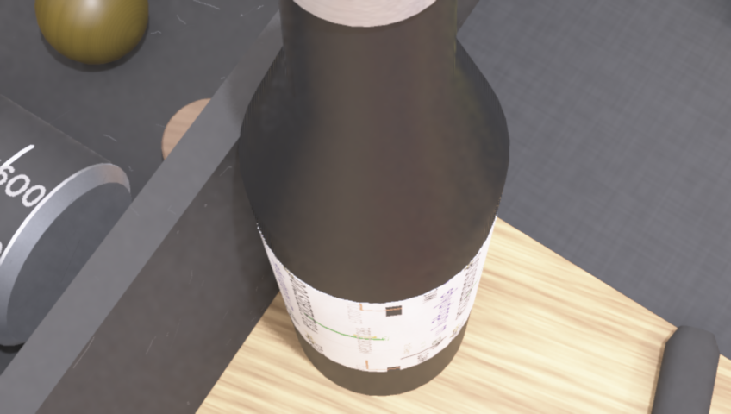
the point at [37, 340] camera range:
23.6cm
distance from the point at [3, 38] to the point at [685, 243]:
26.3cm
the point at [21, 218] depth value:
30.1cm
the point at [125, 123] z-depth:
38.4cm
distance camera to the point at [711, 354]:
33.9cm
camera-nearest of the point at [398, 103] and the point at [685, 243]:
The point at [398, 103]
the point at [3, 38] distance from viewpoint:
39.8cm
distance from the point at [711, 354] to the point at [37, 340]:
21.3cm
